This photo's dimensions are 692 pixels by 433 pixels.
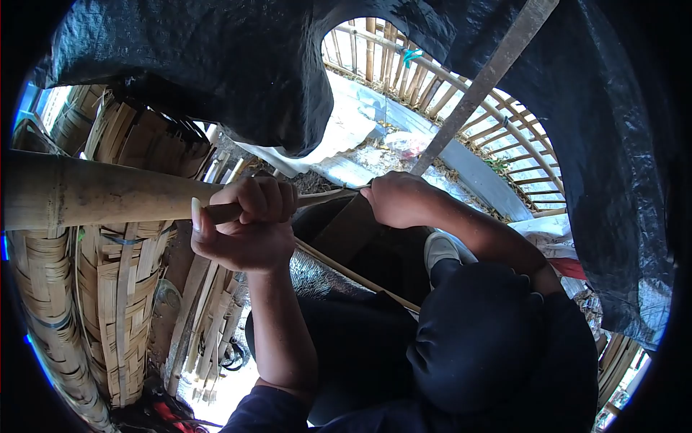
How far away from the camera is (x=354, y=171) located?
3.178ft

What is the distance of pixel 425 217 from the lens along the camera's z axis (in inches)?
9.98

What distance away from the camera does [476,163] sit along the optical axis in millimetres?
956

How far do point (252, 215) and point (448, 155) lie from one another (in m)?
1.065

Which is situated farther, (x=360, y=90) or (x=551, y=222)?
(x=360, y=90)

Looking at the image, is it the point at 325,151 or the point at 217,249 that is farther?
the point at 325,151

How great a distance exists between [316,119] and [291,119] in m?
0.145

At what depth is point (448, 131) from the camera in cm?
61.9

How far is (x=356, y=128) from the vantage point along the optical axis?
41.98 inches

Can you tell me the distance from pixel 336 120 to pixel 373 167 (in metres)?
0.322

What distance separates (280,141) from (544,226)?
1.139 metres

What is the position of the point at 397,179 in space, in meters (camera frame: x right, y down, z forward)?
(0.075, -0.044, 0.303)

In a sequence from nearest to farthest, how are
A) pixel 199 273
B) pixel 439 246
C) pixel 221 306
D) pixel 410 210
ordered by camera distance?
1. pixel 410 210
2. pixel 221 306
3. pixel 199 273
4. pixel 439 246

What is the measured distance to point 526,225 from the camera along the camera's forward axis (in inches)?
31.90

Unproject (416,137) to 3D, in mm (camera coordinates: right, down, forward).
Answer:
(340, -342, 963)

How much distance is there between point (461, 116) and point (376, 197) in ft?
1.500

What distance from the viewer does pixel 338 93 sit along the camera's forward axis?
1094 millimetres

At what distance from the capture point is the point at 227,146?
3.696 ft

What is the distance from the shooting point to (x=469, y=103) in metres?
0.486

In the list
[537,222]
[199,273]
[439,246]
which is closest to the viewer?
[199,273]

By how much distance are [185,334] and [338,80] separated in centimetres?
134.5

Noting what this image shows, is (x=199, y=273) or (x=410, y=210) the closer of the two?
(x=410, y=210)

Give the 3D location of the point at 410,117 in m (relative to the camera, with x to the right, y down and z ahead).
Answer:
(0.332, -0.464, 1.003)
